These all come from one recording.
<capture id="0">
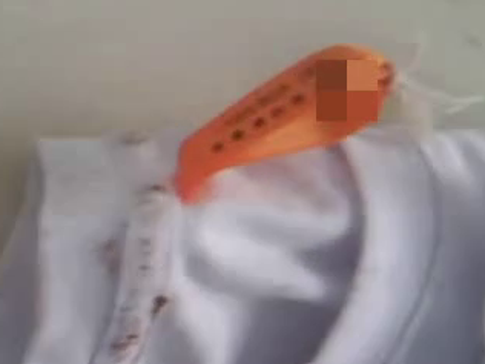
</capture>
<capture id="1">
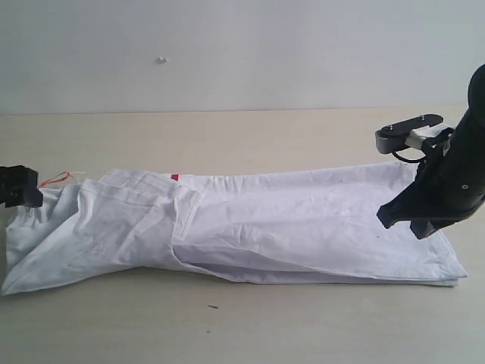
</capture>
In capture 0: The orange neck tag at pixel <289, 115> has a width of 0.6 in.
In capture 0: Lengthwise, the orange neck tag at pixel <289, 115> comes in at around 1.9 in.
